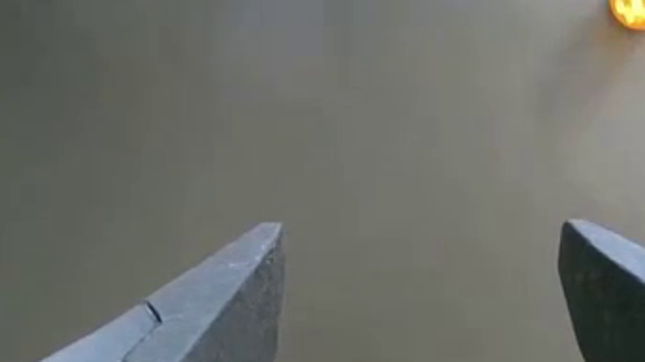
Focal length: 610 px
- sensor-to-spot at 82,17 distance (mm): 399
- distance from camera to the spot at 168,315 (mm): 74
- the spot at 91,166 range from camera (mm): 380
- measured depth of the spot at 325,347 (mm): 358
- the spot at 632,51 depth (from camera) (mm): 398
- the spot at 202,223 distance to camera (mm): 373
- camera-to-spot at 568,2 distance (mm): 405
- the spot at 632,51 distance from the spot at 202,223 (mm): 305
